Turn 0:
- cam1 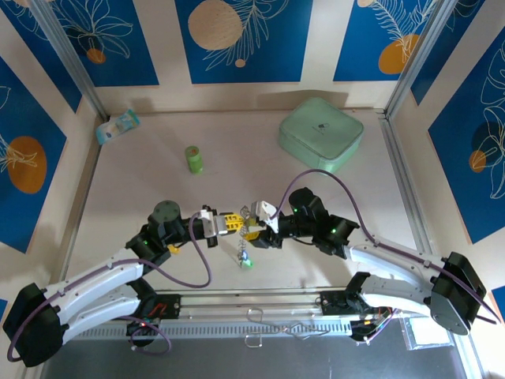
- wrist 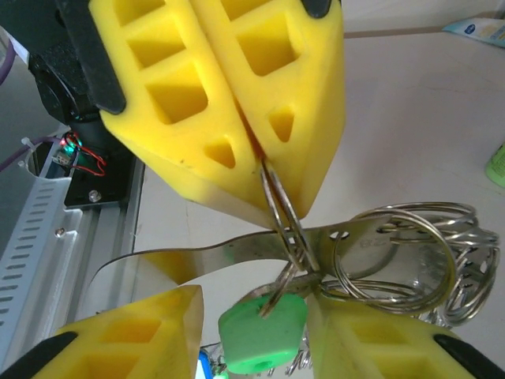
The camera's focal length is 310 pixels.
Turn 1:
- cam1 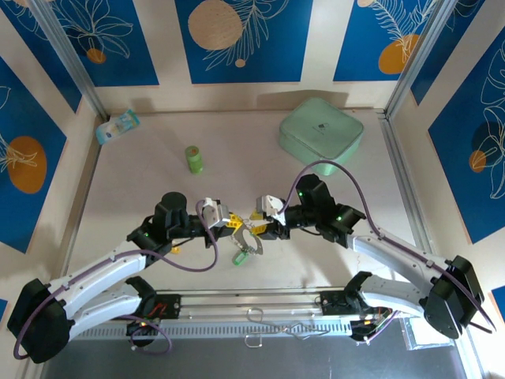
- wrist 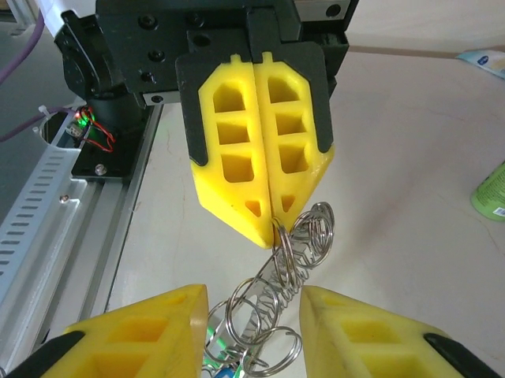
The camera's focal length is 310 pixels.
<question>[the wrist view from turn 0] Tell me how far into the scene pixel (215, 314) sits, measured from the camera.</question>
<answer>269mm</answer>
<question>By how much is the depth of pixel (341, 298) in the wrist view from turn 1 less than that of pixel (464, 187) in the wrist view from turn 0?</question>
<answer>274mm</answer>
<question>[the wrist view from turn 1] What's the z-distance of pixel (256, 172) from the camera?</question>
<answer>105mm</answer>
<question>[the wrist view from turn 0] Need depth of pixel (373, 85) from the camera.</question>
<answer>494mm</answer>
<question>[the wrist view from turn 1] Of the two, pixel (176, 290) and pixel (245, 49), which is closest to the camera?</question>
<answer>pixel (176, 290)</answer>
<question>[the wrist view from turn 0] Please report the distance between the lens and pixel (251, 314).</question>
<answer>88mm</answer>
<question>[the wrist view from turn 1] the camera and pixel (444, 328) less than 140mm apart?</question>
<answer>no</answer>
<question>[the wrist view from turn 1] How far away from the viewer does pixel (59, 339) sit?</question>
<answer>62mm</answer>
